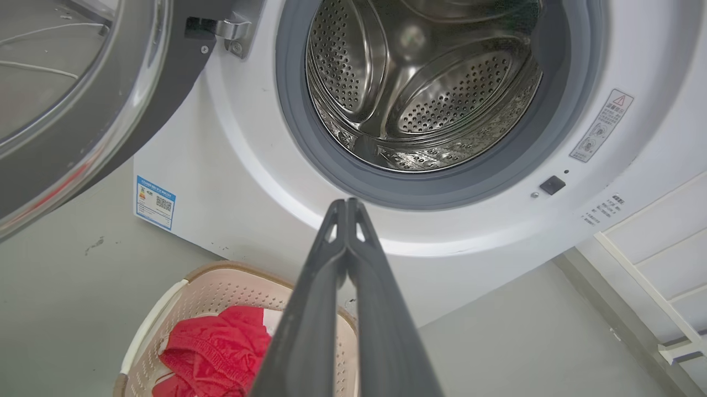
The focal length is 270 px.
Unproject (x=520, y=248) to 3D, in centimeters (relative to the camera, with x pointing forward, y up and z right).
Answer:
(38.5, -8.1, 24.3)

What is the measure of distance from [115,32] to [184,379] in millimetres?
402

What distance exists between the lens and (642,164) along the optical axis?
28.4 cm

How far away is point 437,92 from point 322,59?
294 millimetres

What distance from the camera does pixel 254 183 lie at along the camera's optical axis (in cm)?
39.4

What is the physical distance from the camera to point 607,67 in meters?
0.25

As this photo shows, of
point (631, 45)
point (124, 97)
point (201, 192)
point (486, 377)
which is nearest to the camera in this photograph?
point (124, 97)

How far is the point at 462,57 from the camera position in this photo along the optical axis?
609 millimetres

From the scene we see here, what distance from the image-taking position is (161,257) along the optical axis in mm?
502

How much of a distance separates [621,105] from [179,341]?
598mm

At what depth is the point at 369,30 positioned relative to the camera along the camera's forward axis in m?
0.60

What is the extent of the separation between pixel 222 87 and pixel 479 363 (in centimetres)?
86.4

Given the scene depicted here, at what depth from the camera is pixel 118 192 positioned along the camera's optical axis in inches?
21.08

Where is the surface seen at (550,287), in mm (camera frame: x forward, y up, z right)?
(1186, -426, 892)

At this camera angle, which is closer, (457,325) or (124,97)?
(124,97)

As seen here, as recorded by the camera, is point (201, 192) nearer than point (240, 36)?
No

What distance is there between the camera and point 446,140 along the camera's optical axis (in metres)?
0.71

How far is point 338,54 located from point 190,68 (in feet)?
1.53

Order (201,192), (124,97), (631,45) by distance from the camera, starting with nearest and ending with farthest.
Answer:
1. (124,97)
2. (631,45)
3. (201,192)

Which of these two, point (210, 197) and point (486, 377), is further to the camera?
point (486, 377)

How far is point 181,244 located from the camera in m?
0.54

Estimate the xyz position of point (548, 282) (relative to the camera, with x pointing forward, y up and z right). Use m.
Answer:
(1.211, -0.412, 0.902)

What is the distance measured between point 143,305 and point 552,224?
630mm
